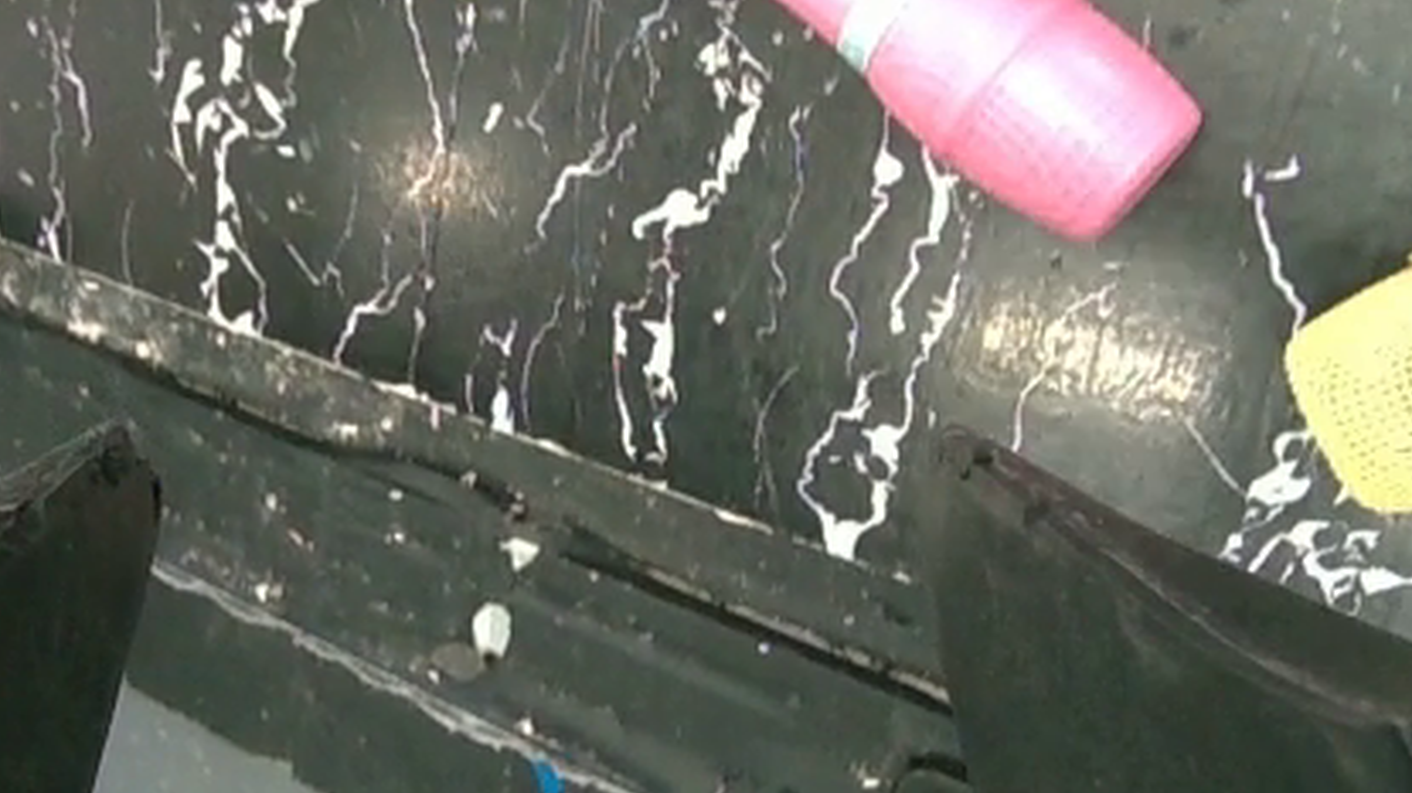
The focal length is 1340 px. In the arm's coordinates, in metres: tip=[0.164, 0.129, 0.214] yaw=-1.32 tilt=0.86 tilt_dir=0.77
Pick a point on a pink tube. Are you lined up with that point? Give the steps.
Pink tube: at (988, 56)
Where the gripper would land if lowered straight down: (961, 253)
Gap right in the image ~ 0.014 m
Gap up in the image ~ 0.046 m
Image right, in the arm's axes = (cos(yaw), sin(yaw)) = (cos(-1.32), sin(-1.32)) = (0.248, -0.969)
Image up, in the arm's axes = (-sin(yaw), cos(yaw)) = (0.969, 0.248)
Move = gap right * image right + gap up * image up = 0.014 * (0.248, -0.969) + 0.046 * (0.969, 0.248) = (0.048, -0.002) m
New position = tip + move = (0.164, 0.129) + (0.048, -0.002) = (0.212, 0.127) m
Distance to move = sqrt(0.048**2 + (-0.002)**2) = 0.048 m
Lined up (within 0.02 m)? 0.048 >= 0.02, so no
